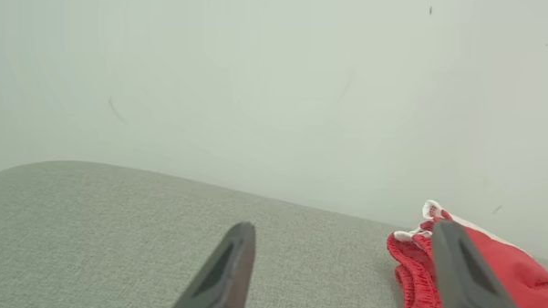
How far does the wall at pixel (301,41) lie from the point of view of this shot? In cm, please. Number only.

62.0

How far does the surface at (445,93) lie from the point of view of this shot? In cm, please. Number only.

60.6

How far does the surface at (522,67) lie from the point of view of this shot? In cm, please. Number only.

58.1

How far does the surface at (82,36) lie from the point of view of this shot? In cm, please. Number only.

66.3

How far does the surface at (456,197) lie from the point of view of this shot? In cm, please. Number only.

64.2

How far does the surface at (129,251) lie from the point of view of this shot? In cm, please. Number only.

36.1

